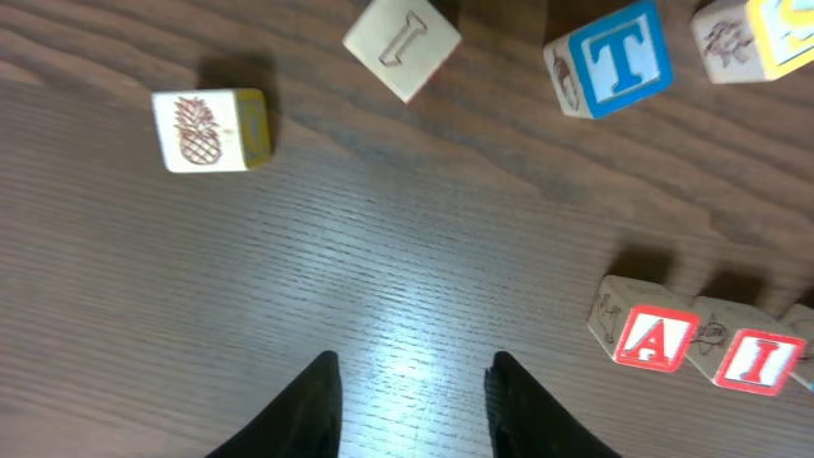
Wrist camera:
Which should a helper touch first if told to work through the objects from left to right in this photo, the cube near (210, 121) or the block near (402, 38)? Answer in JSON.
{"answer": "the cube"}
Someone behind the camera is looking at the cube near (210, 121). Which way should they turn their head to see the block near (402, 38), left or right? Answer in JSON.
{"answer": "right"}
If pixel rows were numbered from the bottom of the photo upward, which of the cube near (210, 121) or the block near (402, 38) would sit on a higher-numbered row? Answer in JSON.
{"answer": "the block"}
